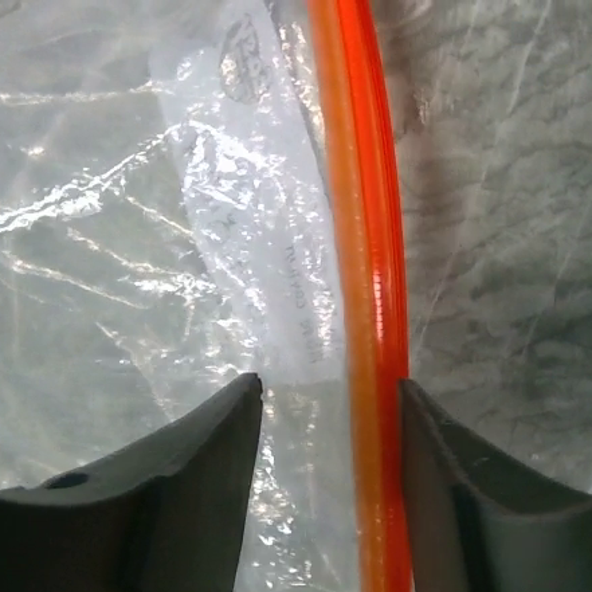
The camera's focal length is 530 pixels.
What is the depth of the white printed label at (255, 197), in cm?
19.4
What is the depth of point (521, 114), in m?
0.163
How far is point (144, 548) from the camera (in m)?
0.068
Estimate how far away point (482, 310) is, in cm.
18.5
